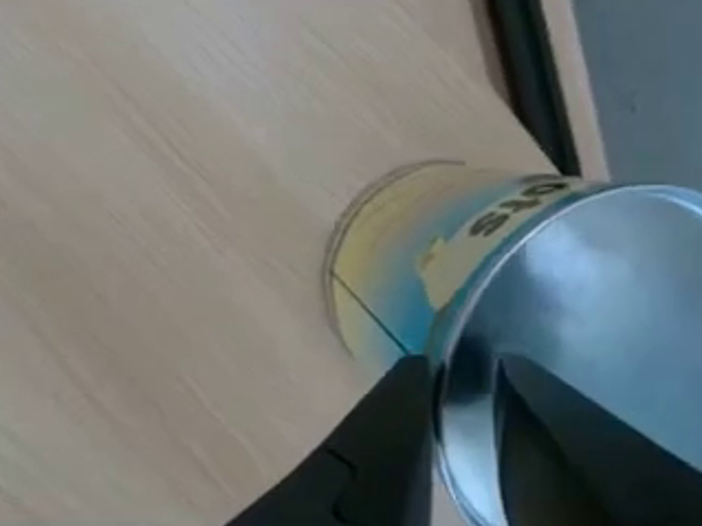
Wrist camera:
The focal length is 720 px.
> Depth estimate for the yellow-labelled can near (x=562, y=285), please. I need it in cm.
The yellow-labelled can near (x=562, y=285) sits about 11.0 cm away.
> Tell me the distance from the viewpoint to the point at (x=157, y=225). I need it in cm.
Looks like 19.0 cm.
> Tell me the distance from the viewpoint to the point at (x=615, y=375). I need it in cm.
About 11.4 cm from the camera.
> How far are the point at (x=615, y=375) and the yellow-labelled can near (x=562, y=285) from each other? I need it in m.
Around 0.018 m.
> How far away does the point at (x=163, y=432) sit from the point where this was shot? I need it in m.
It's 0.200 m away.
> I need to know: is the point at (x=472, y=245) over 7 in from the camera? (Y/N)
N.
